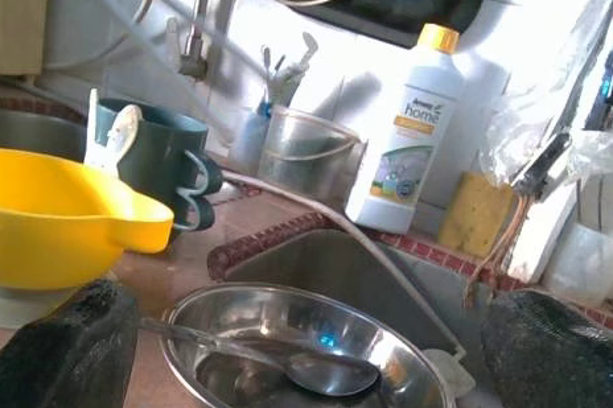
Q1. Okay, and how long is the white bottle seen at [418, 114]? Answer in inches.
A1. 9.1 inches

Q2. Based on this photo, what's the distance between the yellow bowl seen at [19, 219] and the spoon seen at [324, 373]? Answer in inches.
A2. 6.9 inches

Q3. Measured side to side, is the white bottle seen at [418, 114] larger than 4.5 inches? Reply YES or NO.
A3. NO

Q4. The white bottle seen at [418, 114] or the yellow bowl seen at [19, 219], which one's closer?
A4. the yellow bowl

